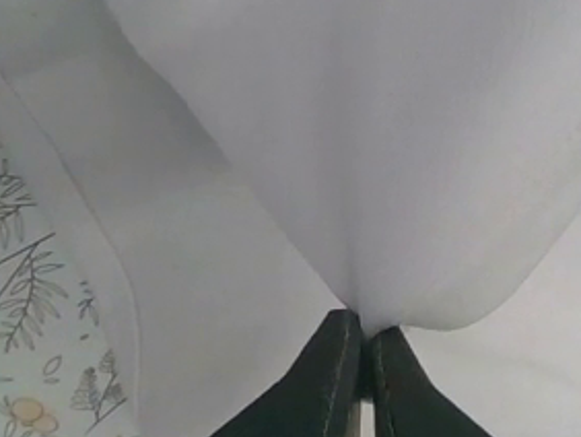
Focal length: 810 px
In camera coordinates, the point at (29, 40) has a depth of 205 mm.
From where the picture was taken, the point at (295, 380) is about 107 mm away.
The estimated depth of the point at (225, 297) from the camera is 240 mm.
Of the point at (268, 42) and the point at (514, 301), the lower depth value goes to the point at (268, 42).
